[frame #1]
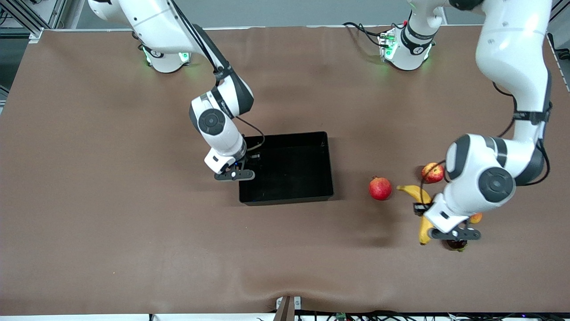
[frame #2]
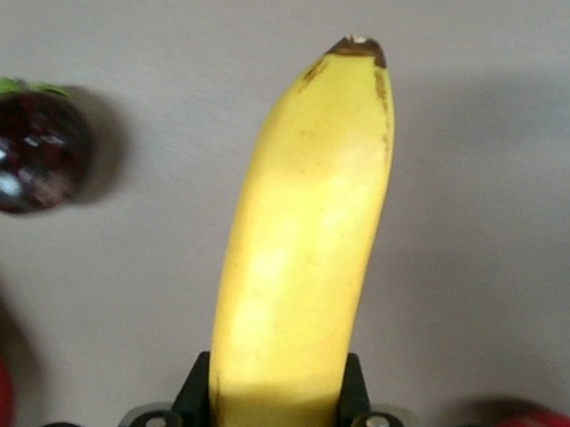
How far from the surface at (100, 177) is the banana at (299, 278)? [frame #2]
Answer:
Approximately 190 millimeters.
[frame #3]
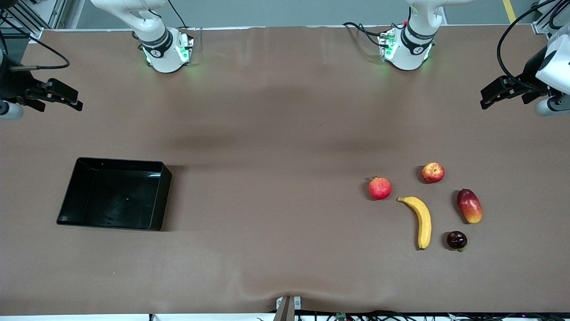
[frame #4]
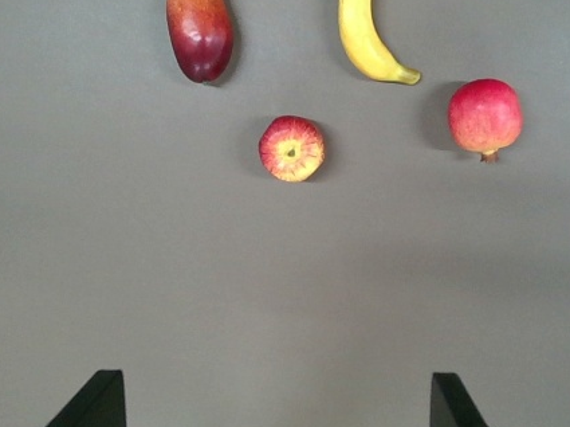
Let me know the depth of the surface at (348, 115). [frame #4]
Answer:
I'd estimate 596 millimeters.
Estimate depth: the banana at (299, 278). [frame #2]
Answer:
Around 125 millimeters.
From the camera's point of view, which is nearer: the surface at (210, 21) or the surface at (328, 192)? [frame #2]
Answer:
The surface at (328, 192) is closest.
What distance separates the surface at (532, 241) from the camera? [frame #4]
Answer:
About 603 millimeters from the camera.
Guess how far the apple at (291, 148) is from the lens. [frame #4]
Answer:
The camera is 548 millimeters from the apple at (291, 148).
